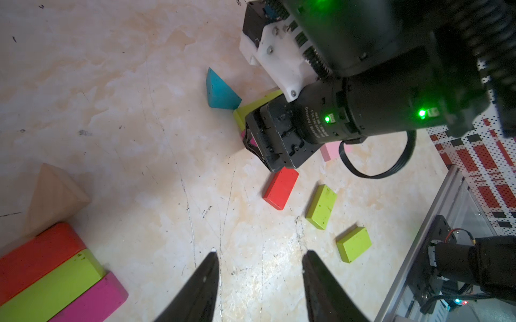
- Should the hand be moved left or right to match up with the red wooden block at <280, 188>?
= right
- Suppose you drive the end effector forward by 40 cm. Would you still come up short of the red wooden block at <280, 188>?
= no
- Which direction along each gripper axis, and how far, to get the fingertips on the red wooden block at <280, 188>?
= 2.8 cm to the right, 6.4 cm down, 15.1 cm forward
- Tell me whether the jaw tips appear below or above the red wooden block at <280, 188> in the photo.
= below
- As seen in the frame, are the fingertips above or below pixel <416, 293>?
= above
